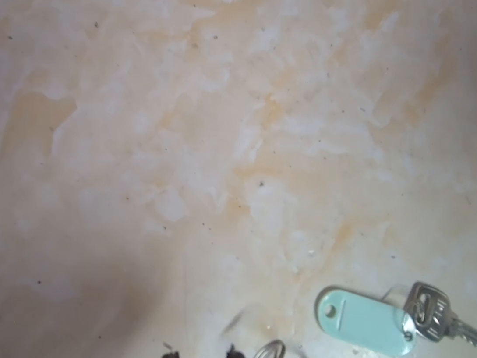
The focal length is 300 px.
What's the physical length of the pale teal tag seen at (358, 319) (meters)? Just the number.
0.052
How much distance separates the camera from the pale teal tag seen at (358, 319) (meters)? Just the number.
0.148
